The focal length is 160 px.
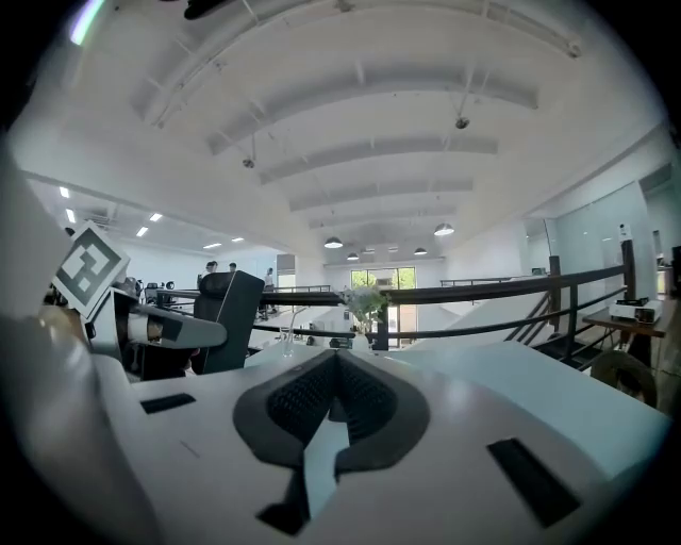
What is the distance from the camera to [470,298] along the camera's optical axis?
26.79 inches

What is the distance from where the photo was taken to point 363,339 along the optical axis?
55.1cm

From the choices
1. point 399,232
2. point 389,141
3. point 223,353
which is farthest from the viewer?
point 399,232

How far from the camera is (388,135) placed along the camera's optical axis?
2504mm

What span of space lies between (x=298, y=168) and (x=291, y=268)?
12.123 ft

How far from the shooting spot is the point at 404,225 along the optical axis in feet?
19.009

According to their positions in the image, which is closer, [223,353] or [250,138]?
[223,353]

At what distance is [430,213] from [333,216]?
3.398 metres

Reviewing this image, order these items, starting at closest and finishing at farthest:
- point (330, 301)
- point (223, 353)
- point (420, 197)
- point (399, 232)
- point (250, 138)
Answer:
1. point (223, 353)
2. point (330, 301)
3. point (250, 138)
4. point (420, 197)
5. point (399, 232)

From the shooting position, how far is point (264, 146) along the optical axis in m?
2.561

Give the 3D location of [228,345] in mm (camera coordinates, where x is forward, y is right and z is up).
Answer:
(151, -129, -87)

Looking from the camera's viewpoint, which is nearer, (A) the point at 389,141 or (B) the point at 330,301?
(B) the point at 330,301

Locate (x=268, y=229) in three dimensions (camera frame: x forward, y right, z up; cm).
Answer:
(446.5, -214.9, 120.6)

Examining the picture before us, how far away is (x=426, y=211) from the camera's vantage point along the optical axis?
489.4 centimetres

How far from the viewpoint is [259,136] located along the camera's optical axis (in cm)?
226.2

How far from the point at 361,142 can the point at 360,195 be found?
1.761 m

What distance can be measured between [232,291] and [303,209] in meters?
5.202

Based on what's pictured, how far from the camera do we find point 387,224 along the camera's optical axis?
5897 mm

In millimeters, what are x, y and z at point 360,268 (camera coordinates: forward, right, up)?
(7296, 889, 47)

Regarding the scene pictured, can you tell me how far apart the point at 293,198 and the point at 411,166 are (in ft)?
11.496

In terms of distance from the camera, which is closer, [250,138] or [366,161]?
[250,138]

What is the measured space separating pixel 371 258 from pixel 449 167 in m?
4.549

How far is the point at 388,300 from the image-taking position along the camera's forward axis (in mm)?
638
